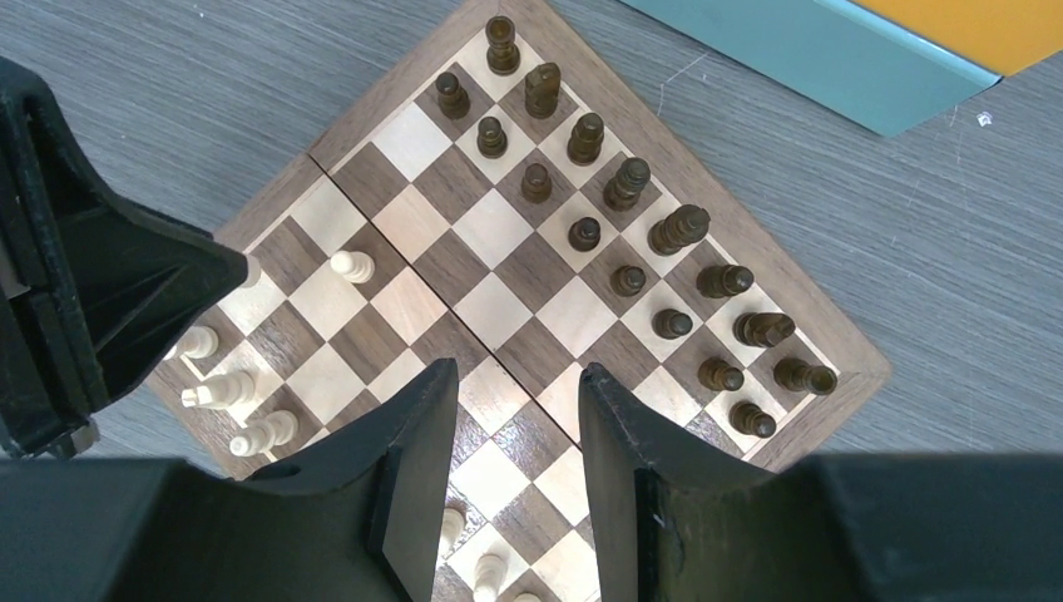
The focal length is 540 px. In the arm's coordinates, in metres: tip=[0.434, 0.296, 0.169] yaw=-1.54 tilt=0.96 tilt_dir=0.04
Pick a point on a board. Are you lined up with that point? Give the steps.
Board: at (481, 294)
Where the gripper would land if lowered straight down: (524, 364)
Offset right in the image ≈ -0.021 m
Offset up in the image ≈ 0.036 m
Image right, in the arm's axes = (cos(yaw), sin(yaw)) = (cos(-1.54), sin(-1.54)) = (0.031, -1.000)
Image up, in the arm's axes = (-sin(yaw), cos(yaw)) = (1.000, 0.031)
Move = offset right · image right + offset up · image up = -0.021 · (0.031, -1.000) + 0.036 · (1.000, 0.031) = (0.035, 0.022) m
New position = tip + move = (0.434, 0.296) + (0.035, 0.022) = (0.469, 0.318) m
Distance to move = √(0.035² + 0.022²) = 0.041 m
Lined up (within 0.02 m)? 0.041 ≥ 0.02, so no
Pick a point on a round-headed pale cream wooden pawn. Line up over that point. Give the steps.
Round-headed pale cream wooden pawn: at (267, 433)
Where the gripper would land if lowered straight down: (524, 364)
Offset right in the image ≈ -0.123 m
Offset up in the image ≈ -0.031 m
Image right, in the arm's axes = (cos(yaw), sin(yaw)) = (cos(-1.54), sin(-1.54)) = (0.031, -1.000)
Image up, in the arm's axes = (-sin(yaw), cos(yaw)) = (1.000, 0.031)
Move = offset right · image right + offset up · image up = -0.123 · (0.031, -1.000) + (-0.031) · (1.000, 0.031) = (-0.035, 0.122) m
New position = tip + move = (0.434, 0.296) + (-0.035, 0.122) = (0.399, 0.418) m
Distance to move = √((-0.035)² + 0.122²) = 0.127 m
Lined up before the move (within 0.02 m)? 0.127 ≥ 0.02, so no
